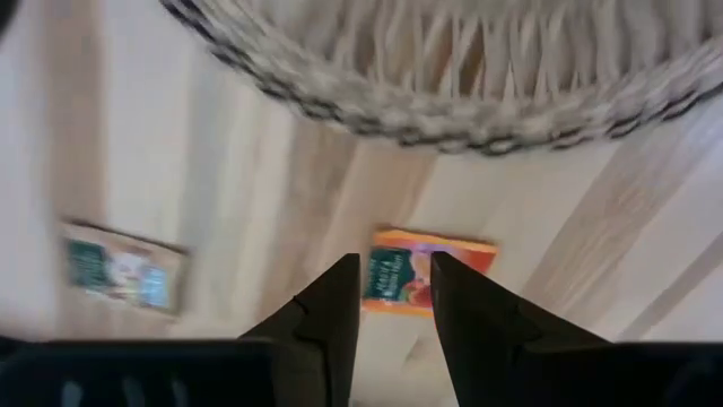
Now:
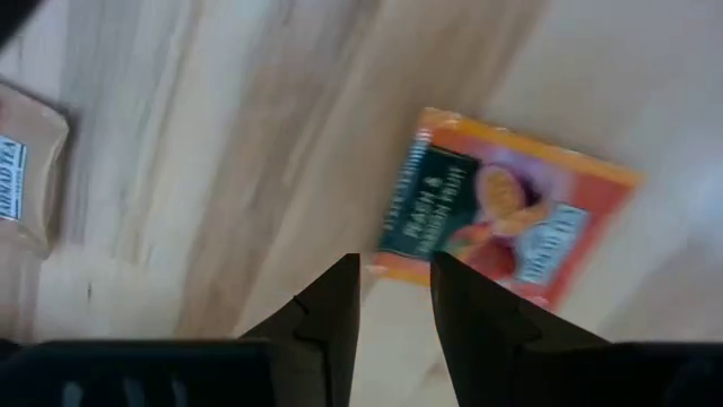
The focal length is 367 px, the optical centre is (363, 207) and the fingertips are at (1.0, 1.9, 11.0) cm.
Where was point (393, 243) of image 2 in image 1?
[371, 294]
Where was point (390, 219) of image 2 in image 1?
[368, 283]
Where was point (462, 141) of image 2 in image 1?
[399, 242]
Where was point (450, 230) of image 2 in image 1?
[401, 285]
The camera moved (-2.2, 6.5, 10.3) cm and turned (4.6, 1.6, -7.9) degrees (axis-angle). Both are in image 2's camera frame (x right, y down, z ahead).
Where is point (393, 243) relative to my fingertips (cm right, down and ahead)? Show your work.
In image 1: (371, 294)
Lens distortion: small
Corrected for the turn = (371, 294) rotated by (-4.6, -1.6, 7.9) degrees = (346, 325)
Parallax in y = 325 − 243 = 82 px
Pixels from centre = 325 − 207 = 118 px
Depth = (focal length × move down − pixels from centre × move ahead) ÷ parallax = (367 × 6.5 − 118 × 10.3) ÷ 82 = (2385.5 − 1215.4) ÷ 82 = 1170.1 ÷ 82 = 14.3 cm
Right of the camera = (x − centre x) × depth ÷ focal length = (393 − 363) × 14.3 ÷ 367 = 1.2 cm
Down from the camera = (y − centre y) × depth ÷ focal length = (243 − 207) × 14.3 ÷ 367 = 1.4 cm
Offset = (right, down, depth) − fingertips = (1.2, 1.4, 14.3) − (1.0, 1.9, 11.0) = (0.2, -0.5, 3.3) cm
Between the fingers? no
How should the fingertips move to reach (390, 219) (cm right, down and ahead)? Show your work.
In image 1: (368, 283)
Lens distortion: small
Corrected for the turn = (368, 283) rotated by (-4.6, -1.6, 7.9) degrees = (345, 314)
Parallax in y = 314 − 219 = 95 px
Pixels from centre = 314 − 207 = 107 px
Depth = (focal length × move down − pixels from centre × move ahead) ÷ parallax = (367 × 6.5 − 107 × 10.3) ÷ 95 = (2385.5 − 1102.1) ÷ 95 = 1283.4 ÷ 95 = 13.5 cm
Right of the camera = (x − centre x) × depth ÷ focal length = (390 − 363) × 13.5 ÷ 367 = 1.0 cm
Down from the camera = (y − centre y) × depth ÷ focal length = (219 − 207) × 13.5 ÷ 367 = 0.4 cm
Offset = (right, down, depth) − fingertips = (1.0, 0.4, 13.5) − (1.0, 1.9, 11.0) = (0.0, -1.5, 2.5) cm
Between the fingers? no
